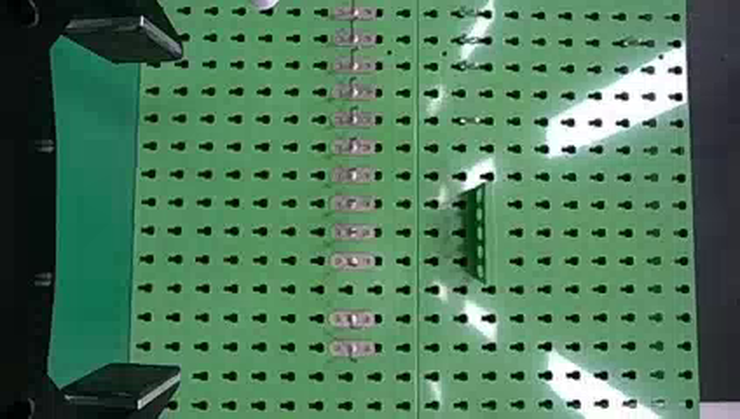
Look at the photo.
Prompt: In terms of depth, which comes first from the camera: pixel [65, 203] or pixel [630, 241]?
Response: Pixel [65, 203]

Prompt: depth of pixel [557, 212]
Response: About 67.0 centimeters

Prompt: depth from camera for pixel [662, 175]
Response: About 67.6 centimeters

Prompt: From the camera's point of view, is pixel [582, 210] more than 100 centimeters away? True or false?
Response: False

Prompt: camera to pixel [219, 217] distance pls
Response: About 66.3 centimeters

